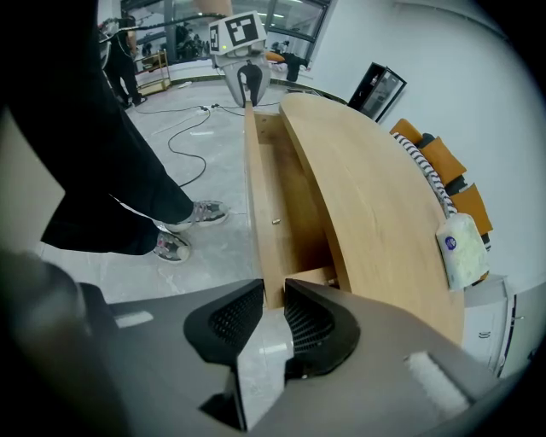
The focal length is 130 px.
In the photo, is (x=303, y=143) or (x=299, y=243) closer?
(x=303, y=143)

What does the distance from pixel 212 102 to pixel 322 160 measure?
1.579m

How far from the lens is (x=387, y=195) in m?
0.150

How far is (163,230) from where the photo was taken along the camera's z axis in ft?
1.556

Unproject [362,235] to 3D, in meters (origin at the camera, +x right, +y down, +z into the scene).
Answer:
(0.084, 0.019, 0.110)

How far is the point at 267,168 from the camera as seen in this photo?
248 millimetres

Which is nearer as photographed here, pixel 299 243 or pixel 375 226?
pixel 375 226

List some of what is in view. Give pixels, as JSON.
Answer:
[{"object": "white pack", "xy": [461, 247]}]

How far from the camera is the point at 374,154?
199 millimetres

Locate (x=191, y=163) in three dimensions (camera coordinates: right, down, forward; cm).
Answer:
(-49.3, -31.0, 65.2)

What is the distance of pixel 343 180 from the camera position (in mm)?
138

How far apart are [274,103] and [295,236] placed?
1.689 meters

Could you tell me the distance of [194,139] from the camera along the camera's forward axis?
74.0cm

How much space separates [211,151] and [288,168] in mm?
700

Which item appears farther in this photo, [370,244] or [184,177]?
[184,177]

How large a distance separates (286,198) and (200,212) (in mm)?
414

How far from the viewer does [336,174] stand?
14.0 cm

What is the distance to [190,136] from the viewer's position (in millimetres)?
746
